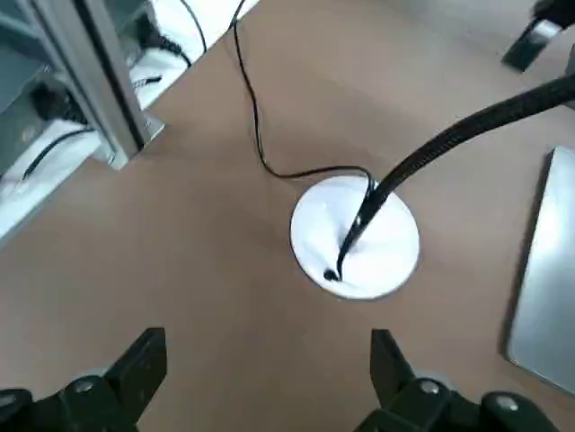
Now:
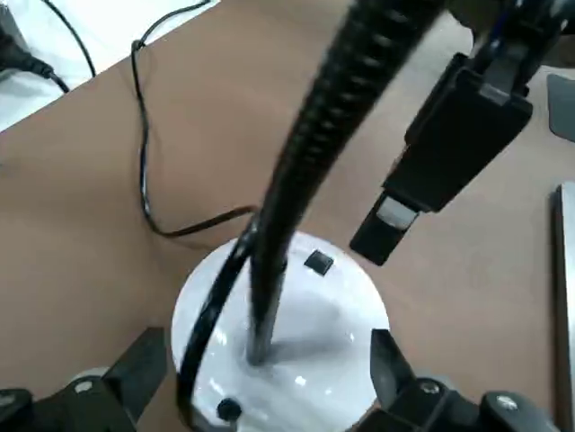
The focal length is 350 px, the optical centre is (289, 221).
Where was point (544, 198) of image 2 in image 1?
[540, 157]
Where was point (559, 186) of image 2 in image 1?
[552, 150]
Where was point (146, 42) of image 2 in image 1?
[237, 16]
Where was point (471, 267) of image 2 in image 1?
[476, 205]
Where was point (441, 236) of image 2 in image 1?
[459, 183]
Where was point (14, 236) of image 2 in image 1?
[187, 174]
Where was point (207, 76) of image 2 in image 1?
[289, 50]
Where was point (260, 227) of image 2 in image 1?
[384, 184]
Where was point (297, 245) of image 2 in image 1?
[363, 186]
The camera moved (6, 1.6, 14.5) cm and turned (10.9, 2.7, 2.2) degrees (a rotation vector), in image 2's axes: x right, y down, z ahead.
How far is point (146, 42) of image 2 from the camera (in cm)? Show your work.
In image 1: (237, 16)
Lens distortion: small
Corrected for the turn = (237, 16) rotated by (-10.9, -2.7, -2.2) degrees = (219, 98)
Parallax in x = 219 − 146 = 73 px
Pixels from centre = 219 − 289 = -70 px
Depth = (focal length × move right − pixels from centre × move ahead) ÷ parallax = (350 × 6 − (-70) × 14.5) ÷ 73 = (2100 − (-1015)) ÷ 73 = 3115 ÷ 73 = 42.7 cm
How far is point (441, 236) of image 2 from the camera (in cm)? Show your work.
In image 1: (459, 183)
Lens distortion: small
Corrected for the turn = (459, 183) rotated by (-10.9, -2.7, -2.2) degrees = (438, 244)
Parallax in y = 244 − 236 = 8 px, too small to triangulate
Estimated depth ≈ 29.7 cm
